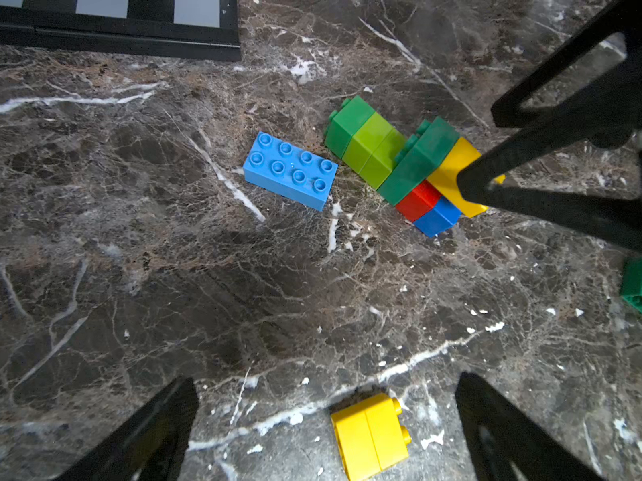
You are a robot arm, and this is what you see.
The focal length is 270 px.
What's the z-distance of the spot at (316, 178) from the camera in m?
Looks like 0.198 m.
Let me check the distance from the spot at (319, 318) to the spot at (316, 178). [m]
approx 0.094 m
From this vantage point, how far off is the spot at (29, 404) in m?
Roughly 0.151 m.
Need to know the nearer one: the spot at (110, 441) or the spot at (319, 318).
It's the spot at (110, 441).
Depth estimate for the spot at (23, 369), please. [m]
Depth: 0.154 m.
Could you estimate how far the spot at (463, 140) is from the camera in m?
The spot at (463, 140) sits about 0.174 m away.
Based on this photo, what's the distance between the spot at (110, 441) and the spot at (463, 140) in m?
It's about 0.209 m.
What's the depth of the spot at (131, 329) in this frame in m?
Maybe 0.169 m.
